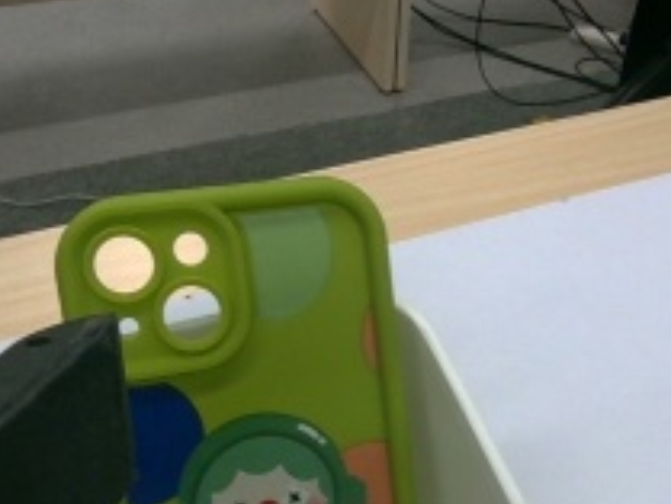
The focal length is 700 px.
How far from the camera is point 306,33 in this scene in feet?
6.55

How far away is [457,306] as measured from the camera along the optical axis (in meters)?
0.31

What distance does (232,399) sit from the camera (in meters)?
0.17

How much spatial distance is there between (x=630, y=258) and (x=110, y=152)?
1.41 metres

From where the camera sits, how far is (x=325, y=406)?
17.0 cm

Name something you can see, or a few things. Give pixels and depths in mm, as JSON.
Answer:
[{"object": "green phone case", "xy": [258, 454], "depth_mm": 168}]

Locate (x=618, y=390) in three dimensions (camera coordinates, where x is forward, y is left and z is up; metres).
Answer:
(0.277, -0.117, -0.057)

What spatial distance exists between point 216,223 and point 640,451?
0.19 m

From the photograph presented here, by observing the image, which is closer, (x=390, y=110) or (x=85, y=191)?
(x=85, y=191)

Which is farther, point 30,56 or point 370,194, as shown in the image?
point 30,56

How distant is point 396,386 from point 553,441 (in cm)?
12.0

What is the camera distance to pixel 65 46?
1960mm

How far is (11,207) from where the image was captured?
1.44 meters

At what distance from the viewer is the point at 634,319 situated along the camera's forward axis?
30.7 cm

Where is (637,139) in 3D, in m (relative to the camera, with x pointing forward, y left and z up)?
(0.454, -0.201, 0.075)

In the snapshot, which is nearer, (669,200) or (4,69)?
(669,200)

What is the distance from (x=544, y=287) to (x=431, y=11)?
191.7 cm

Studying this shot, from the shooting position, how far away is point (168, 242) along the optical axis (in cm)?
16.2
